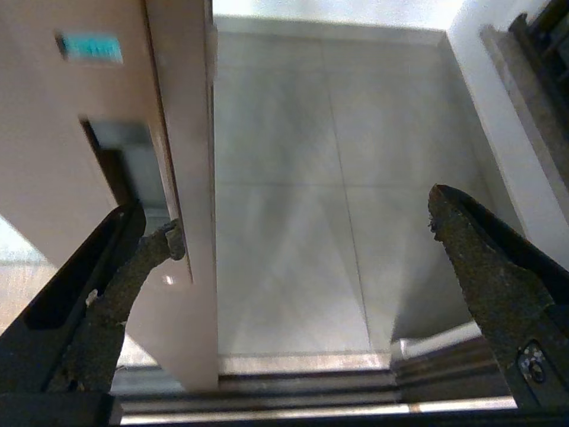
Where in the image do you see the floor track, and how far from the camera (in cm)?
[293,403], 100.3 cm

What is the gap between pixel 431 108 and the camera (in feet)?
5.28

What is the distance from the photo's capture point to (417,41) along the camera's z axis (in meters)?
1.78

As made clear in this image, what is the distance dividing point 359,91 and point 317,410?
1210 mm

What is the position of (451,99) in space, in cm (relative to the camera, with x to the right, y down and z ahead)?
(69.9, -48.1, 164.7)

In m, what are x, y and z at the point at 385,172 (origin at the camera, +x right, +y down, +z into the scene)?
(0.369, -0.152, 1.436)

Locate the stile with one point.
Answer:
(187,178)

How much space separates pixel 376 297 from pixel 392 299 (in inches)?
1.95

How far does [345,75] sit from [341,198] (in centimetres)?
60.3

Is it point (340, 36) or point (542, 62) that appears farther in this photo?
point (340, 36)

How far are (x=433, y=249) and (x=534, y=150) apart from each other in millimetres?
427

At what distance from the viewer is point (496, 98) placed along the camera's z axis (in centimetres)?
146.8

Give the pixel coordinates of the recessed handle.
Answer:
[125,154]

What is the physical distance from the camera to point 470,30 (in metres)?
1.66

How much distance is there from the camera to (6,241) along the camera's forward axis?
112.3cm

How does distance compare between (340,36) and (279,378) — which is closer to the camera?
(279,378)

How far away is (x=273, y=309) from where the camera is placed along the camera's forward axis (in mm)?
1151

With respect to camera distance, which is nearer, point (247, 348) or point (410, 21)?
point (247, 348)

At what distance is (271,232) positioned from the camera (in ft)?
4.16

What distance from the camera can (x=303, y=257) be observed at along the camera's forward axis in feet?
4.08
